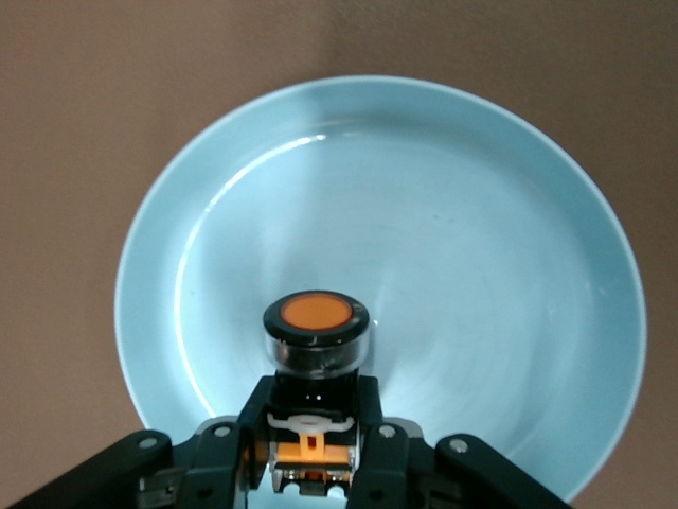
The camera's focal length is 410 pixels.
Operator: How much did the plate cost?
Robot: The photo can't tell us the plate's price.
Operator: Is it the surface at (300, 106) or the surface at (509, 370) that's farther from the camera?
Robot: surface at (509, 370)
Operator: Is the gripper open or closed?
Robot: Closed around an object, it appears
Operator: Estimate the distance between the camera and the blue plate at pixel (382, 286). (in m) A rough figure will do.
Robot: 0.15
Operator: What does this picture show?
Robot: A robot gripper is positioned over a light blue round plate on a brown surface, with a small black and clear cylindrical object with an orange top at its jaws.
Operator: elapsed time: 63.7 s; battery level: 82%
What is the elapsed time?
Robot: 63.7 s
